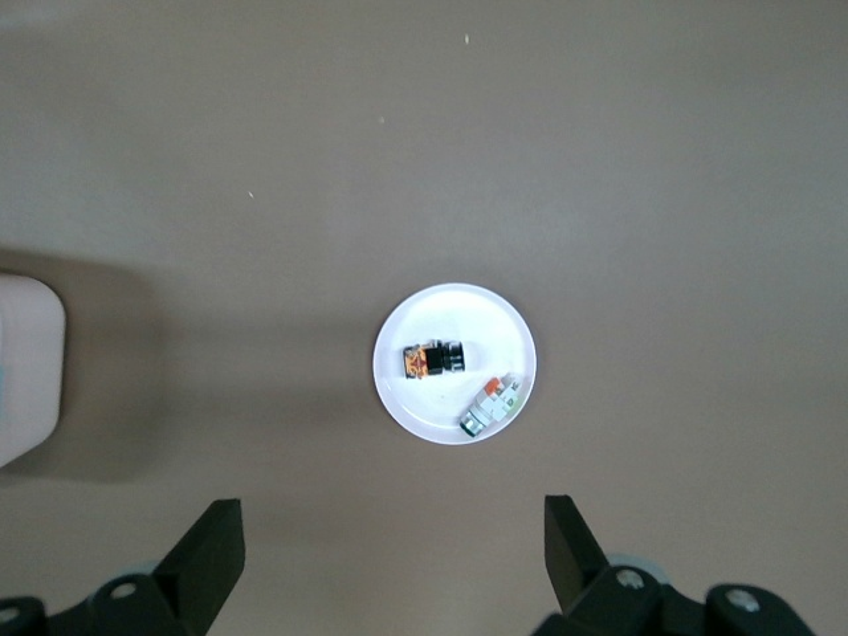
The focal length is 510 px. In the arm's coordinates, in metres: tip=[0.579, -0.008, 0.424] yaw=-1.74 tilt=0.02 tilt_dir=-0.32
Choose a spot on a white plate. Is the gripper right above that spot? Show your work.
White plate: pixel (469, 314)
Where the gripper would land: (412, 337)
Offset right in the picture ~ 0.065 m
Offset up in the picture ~ 0.025 m
Picture right, in the arm's axes = (cos(yaw), sin(yaw)) = (cos(-1.74), sin(-1.74)) = (-0.168, -0.986)
Picture up, in the arm's axes = (-sin(yaw), cos(yaw)) = (0.986, -0.168)
Move = offset right * picture right + offset up * picture up = 0.065 * (-0.168, -0.986) + 0.025 * (0.986, -0.168) = (0.014, -0.068) m
Target = tip + move = (0.579, -0.008) + (0.014, -0.068) = (0.593, -0.076) m
Length of the move = sqrt(0.014**2 + (-0.068)**2) = 0.069 m
Lined up (within 0.02 m)? 0.069 >= 0.02, so no
